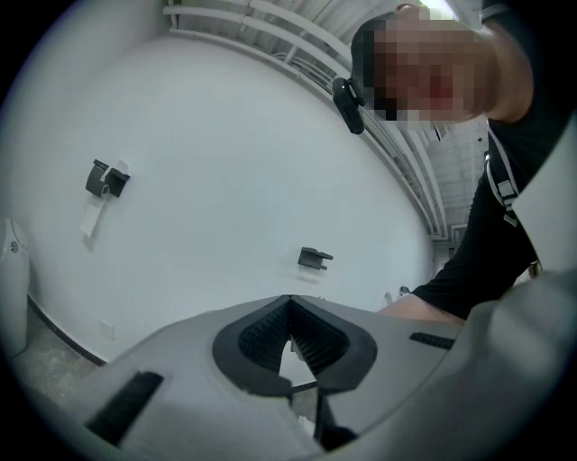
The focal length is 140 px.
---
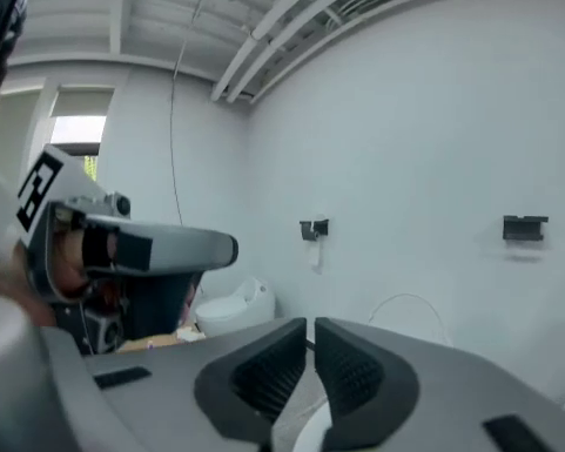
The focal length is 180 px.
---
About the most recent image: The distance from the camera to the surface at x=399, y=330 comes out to 510 mm.
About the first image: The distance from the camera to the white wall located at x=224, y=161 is 602 mm.
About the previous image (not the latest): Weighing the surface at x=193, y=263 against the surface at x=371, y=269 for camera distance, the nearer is the surface at x=193, y=263.
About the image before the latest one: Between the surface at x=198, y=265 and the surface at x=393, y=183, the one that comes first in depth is the surface at x=198, y=265.
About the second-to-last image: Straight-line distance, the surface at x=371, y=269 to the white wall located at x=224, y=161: 1331 mm.
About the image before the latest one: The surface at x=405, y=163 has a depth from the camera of 1370 mm.
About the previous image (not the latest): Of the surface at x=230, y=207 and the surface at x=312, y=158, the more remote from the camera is the surface at x=312, y=158.
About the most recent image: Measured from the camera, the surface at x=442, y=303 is 591 mm away.
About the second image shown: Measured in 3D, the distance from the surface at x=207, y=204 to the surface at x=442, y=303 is 2036 mm.
